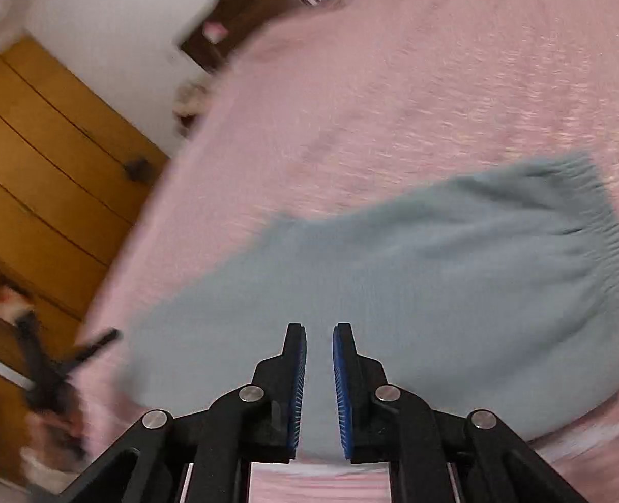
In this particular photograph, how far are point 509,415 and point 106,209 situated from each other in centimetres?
221.6

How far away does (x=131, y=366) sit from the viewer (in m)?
0.357

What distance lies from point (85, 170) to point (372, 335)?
2.244m

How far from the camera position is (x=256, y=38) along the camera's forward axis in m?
1.340

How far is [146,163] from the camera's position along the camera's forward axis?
83.51 inches

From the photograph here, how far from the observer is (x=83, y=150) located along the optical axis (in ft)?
5.524

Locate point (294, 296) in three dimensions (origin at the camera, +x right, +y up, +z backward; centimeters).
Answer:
(-1.1, -3.5, -24.1)

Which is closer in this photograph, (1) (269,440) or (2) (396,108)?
(1) (269,440)

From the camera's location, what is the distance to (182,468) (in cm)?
6.1

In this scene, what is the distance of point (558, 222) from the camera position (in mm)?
134

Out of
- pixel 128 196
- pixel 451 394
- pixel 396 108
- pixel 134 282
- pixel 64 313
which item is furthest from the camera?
pixel 128 196

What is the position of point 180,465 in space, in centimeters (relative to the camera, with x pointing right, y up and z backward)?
(-3.4, -5.5, -6.2)

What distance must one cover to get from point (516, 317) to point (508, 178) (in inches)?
3.37

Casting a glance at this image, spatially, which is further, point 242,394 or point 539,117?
point 539,117

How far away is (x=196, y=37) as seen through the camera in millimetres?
1580

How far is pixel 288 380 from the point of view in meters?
0.087

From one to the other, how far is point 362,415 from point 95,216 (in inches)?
84.30

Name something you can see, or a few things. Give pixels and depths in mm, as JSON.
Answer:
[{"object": "pink bedspread", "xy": [472, 79], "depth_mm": 240}, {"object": "grey-blue folded pants", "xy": [421, 277], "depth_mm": 178}]
